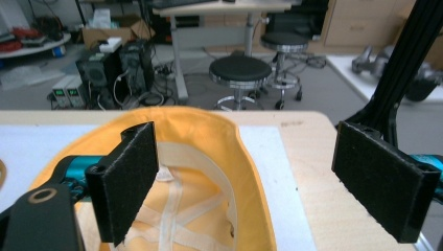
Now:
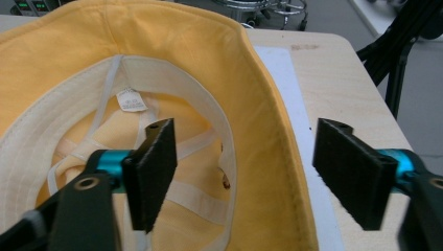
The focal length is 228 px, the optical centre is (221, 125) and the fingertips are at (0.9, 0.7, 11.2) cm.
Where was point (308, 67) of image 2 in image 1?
[295, 140]
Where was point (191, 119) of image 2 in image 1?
[206, 185]
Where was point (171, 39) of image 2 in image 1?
[192, 131]
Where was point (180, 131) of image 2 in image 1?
[197, 194]
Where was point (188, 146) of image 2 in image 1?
[204, 206]
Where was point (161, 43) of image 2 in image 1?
[185, 134]
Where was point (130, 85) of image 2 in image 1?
[161, 162]
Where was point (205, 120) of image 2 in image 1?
[216, 186]
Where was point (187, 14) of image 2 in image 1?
[202, 115]
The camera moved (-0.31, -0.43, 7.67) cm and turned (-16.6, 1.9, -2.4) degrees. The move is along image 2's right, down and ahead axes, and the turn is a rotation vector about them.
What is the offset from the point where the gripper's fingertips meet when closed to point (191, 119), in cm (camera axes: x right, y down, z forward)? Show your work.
Same point in image 1: (206, 185)
Lens distortion: small
Corrected for the turn = (206, 185) rotated by (16.6, -1.9, 2.4) degrees = (198, 117)
Shift in x = 198 - 191 = 7 px, too small to triangulate
Depth by eye ≈ 19.8 cm
Right of the camera = (x - centre x) * depth / focal length = (191 - 221) * 19.8 / 228 = -2.6 cm
Down from the camera = (y - centre y) * depth / focal length = (119 - 125) * 19.8 / 228 = -0.5 cm
Offset = (right, down, depth) - fingertips = (-2.6, -0.5, 19.8) - (0.9, 0.7, 11.2) = (-3.5, -1.2, 8.6) cm
Is that point where the fingertips would close? no
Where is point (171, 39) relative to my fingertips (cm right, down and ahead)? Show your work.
Same point in image 1: (192, 131)
Lens distortion: small
Corrected for the turn = (192, 131) rotated by (16.6, -1.9, 2.4) degrees = (184, 62)
Shift in y = 62 - 39 = 23 px
Pixels from centre = 62 - 125 = -63 px
Depth = (focal length * move down - pixels from centre * move ahead) / shift = (228 * (-0.43) - (-63) * 7.67) / 23 = (-98.04 - (-483.21)) / 23 = 385.17 / 23 = 16.7 cm
Right of the camera = (x - centre x) * depth / focal length = (171 - 221) * 16.7 / 228 = -3.7 cm
Down from the camera = (y - centre y) * depth / focal length = (39 - 125) * 16.7 / 228 = -6.3 cm
Offset = (right, down, depth) - fingertips = (-3.7, -6.3, 16.7) - (0.9, 0.7, 11.2) = (-4.6, -7.0, 5.5) cm
Is that point where the fingertips would close? no
